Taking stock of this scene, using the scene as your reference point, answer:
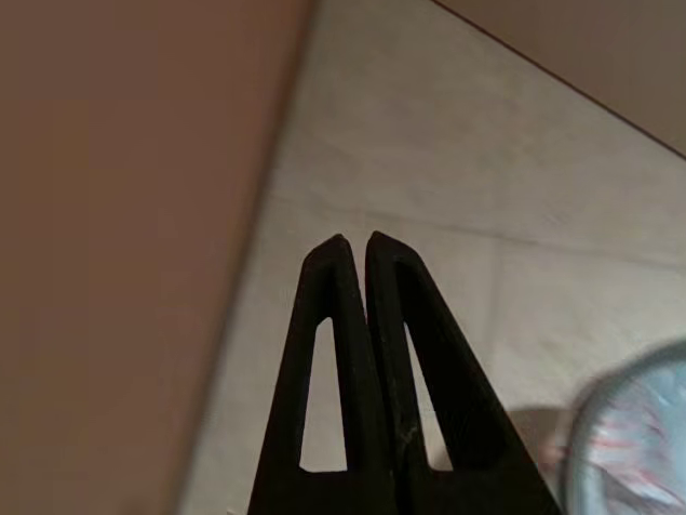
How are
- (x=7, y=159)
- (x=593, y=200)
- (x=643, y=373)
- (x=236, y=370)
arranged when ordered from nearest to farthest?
(x=7, y=159) < (x=643, y=373) < (x=236, y=370) < (x=593, y=200)

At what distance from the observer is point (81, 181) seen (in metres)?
0.402

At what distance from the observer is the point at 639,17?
39.46 inches

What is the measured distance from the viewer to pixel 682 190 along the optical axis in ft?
3.263

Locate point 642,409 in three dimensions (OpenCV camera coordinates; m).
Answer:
(0.219, 0.113, 0.529)

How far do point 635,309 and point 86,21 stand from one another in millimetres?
736

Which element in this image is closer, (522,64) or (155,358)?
(155,358)

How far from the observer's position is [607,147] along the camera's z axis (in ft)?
3.402

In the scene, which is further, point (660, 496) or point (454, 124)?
point (454, 124)

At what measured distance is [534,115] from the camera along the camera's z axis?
1.071 m

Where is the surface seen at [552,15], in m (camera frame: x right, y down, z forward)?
(0.307, -0.358, 1.085)

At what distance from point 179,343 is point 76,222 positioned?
0.892 feet

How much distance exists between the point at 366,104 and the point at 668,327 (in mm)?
518

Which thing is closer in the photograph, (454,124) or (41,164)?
(41,164)

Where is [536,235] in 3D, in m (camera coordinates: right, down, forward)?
(0.251, -0.028, 0.950)

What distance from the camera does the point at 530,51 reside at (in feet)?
3.754

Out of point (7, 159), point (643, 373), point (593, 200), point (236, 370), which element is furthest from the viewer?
point (593, 200)

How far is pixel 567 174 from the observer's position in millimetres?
1008

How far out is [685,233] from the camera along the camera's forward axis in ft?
3.132

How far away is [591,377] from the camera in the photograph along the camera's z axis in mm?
834

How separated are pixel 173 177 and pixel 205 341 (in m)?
0.244

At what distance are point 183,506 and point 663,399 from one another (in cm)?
48.7

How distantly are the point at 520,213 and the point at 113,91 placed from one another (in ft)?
2.157
